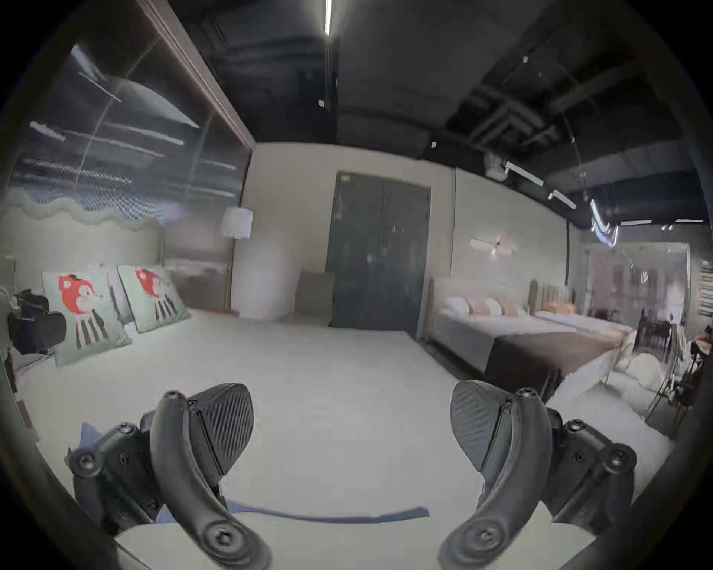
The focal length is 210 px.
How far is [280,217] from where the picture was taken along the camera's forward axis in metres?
2.738

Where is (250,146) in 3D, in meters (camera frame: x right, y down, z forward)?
(-1.595, -2.102, 2.465)

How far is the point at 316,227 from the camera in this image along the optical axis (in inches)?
110.92

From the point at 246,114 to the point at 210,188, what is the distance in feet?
6.508

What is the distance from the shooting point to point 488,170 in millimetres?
2940

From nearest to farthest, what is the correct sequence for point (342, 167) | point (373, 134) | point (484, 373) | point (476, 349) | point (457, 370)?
1. point (484, 373)
2. point (476, 349)
3. point (457, 370)
4. point (373, 134)
5. point (342, 167)

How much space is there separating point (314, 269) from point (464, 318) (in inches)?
79.87

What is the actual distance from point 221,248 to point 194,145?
4.405 feet

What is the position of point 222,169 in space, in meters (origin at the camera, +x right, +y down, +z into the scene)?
(-1.651, -1.443, 2.003)

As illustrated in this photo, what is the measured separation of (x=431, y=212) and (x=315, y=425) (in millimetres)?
3196

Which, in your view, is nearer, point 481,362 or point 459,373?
point 481,362

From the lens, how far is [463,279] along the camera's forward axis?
3.033 m

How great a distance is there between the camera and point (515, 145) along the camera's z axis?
2841 millimetres

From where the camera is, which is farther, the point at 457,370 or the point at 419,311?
the point at 419,311

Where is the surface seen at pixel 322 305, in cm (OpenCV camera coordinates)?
(-32.4, 18.5, 200.9)

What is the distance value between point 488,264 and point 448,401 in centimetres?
326.5

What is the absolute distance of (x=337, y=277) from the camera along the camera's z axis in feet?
9.532

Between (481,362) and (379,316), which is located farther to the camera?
(379,316)

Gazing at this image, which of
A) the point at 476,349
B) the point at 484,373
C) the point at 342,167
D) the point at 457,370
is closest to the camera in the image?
the point at 484,373

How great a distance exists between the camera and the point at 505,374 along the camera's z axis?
51.23 inches

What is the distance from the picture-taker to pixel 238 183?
8.194 feet

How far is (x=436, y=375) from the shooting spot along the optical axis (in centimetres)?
79.8

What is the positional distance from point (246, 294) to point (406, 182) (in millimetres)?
2886
